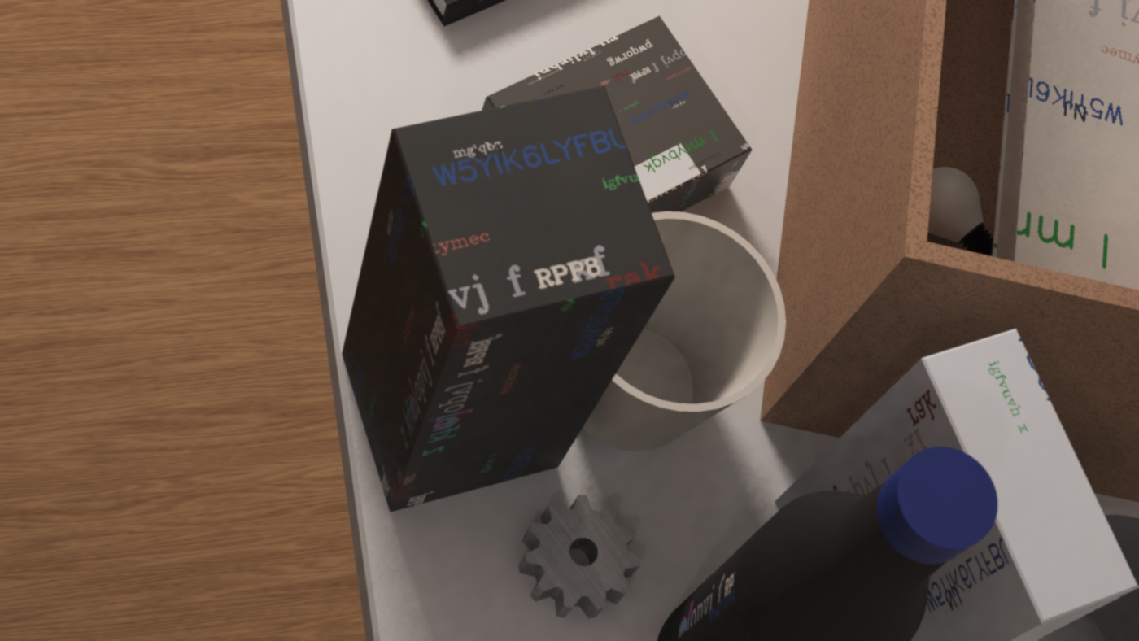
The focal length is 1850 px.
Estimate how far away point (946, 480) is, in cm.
52.5
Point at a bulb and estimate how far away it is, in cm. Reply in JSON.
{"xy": [957, 211], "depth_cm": 79.8}
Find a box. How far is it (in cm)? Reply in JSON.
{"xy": [498, 292], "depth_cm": 55.8}
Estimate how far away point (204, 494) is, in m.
1.489
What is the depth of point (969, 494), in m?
0.524
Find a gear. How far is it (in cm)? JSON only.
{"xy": [586, 538], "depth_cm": 72.4}
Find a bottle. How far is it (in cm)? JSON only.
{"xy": [845, 560], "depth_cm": 56.1}
